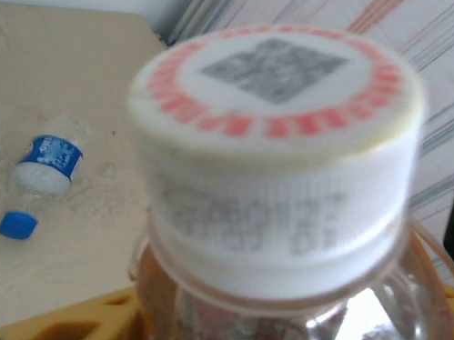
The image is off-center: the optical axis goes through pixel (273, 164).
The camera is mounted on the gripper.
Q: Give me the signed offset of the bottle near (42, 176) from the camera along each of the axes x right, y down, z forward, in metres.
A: -0.252, 0.013, 0.383
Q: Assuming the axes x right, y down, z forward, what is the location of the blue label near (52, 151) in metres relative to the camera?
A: -0.250, -0.015, 0.397
